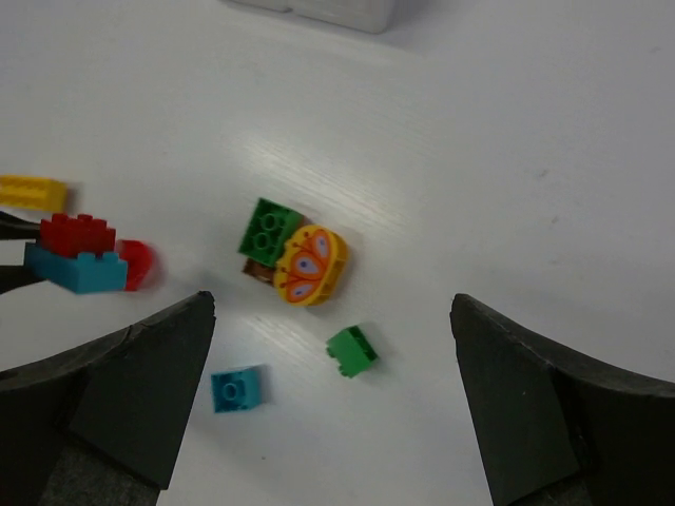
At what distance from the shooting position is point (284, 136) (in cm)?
36.2

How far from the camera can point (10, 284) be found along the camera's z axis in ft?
0.840

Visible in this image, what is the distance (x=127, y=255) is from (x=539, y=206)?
1.162 feet

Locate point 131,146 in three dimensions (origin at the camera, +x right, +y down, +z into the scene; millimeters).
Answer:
(-211, -103, 405)

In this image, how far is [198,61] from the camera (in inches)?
15.51

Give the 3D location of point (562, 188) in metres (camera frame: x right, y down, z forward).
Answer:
(0.157, -0.045, 0.298)

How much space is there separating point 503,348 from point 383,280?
0.743 feet

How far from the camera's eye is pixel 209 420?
0.353m

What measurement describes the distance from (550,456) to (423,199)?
260mm

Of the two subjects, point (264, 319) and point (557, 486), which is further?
point (264, 319)

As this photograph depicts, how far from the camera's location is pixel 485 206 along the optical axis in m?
0.311

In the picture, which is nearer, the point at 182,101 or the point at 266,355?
the point at 266,355

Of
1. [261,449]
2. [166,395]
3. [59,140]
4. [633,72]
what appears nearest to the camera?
[166,395]

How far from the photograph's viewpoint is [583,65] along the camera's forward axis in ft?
0.995

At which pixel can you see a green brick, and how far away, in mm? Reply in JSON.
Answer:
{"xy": [269, 228], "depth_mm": 328}

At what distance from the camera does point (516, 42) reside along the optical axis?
31.8 cm

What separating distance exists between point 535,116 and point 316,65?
185 mm

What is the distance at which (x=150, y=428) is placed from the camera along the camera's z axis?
0.103m
